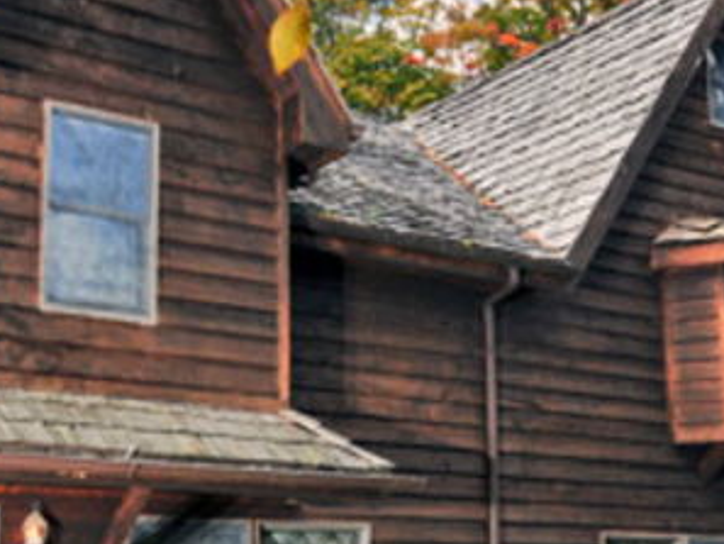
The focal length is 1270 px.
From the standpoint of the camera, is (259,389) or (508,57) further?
(508,57)

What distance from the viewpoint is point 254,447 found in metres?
9.60

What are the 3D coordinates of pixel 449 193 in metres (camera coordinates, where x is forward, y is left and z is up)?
(14.53, -0.96, 0.86)

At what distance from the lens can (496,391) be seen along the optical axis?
42.0 feet

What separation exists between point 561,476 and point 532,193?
3.25 metres

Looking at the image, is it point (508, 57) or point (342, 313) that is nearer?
point (342, 313)

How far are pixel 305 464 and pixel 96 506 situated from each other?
5.66 ft

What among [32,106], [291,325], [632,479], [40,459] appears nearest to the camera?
[40,459]

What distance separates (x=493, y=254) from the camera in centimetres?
1240

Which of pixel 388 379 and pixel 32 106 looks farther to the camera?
pixel 388 379

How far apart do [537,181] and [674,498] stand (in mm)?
3790

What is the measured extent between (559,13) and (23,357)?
19025 mm

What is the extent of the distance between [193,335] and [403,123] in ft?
30.3

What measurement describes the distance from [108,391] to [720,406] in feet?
23.2

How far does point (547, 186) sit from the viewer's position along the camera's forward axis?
14429mm

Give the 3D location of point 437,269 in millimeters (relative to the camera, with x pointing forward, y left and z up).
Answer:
(12316, -705, 15)

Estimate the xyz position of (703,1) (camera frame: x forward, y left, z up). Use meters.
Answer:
(15.35, -3.89, 3.10)

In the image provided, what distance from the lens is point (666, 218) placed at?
14737 millimetres

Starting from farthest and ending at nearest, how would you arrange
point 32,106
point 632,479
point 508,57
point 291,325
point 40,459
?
point 508,57
point 632,479
point 291,325
point 32,106
point 40,459

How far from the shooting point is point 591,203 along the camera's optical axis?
529 inches

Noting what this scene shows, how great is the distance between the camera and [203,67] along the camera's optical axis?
10.9 meters

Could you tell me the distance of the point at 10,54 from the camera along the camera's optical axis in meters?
9.78

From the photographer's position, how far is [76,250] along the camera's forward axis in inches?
388
